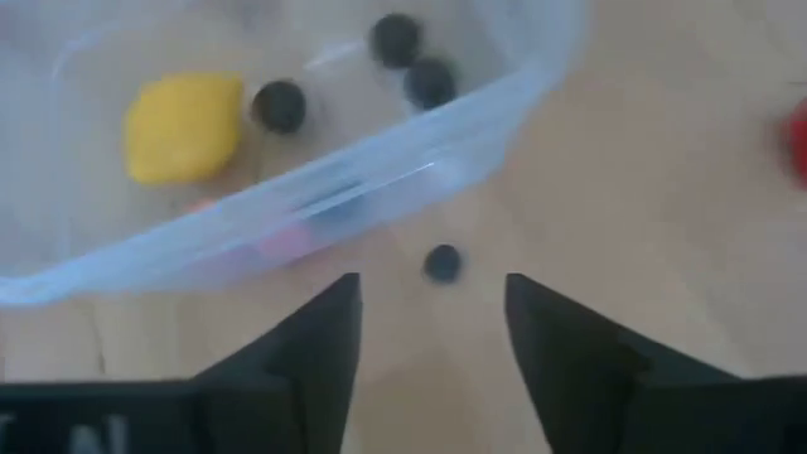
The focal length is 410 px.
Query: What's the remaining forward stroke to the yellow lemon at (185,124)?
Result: 0.096 meters
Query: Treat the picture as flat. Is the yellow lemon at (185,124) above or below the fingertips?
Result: Above
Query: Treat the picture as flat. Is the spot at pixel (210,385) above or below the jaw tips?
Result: Below
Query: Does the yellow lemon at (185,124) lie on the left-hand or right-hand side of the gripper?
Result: Left
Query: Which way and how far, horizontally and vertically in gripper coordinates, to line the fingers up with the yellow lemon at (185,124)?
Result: Left: 0.112 meters, up: 0.035 meters
